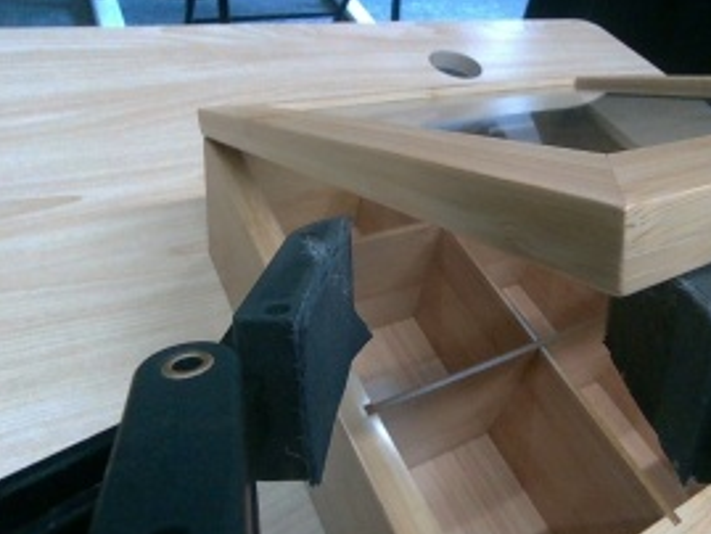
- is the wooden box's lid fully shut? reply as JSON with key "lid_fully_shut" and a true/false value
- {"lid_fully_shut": false}
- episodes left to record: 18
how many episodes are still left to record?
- There are 18 episodes left to record.
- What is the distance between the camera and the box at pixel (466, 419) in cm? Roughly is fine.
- about 22 cm
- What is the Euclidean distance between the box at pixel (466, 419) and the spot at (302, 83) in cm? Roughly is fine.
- about 31 cm
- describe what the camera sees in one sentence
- A black two-fingered gripper is over a wooden box with divided compartments and a framed, see-through lid, on a light wood-grain table.
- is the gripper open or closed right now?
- The gripper is open.
